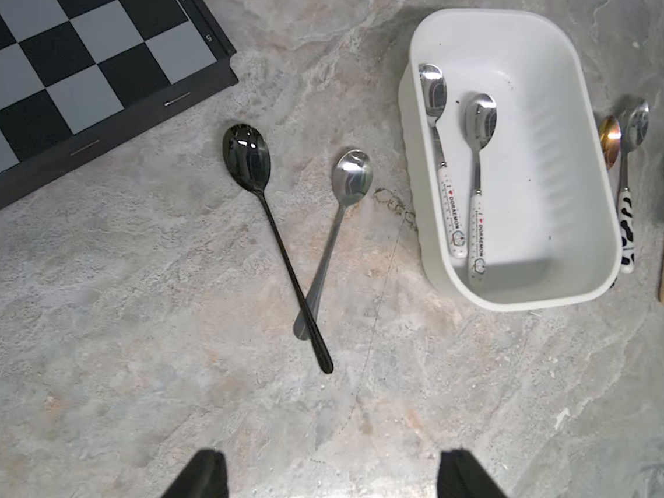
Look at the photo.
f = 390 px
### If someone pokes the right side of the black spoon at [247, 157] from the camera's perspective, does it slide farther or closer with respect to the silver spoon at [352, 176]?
farther

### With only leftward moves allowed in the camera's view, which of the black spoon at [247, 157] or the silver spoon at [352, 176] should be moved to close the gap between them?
the silver spoon

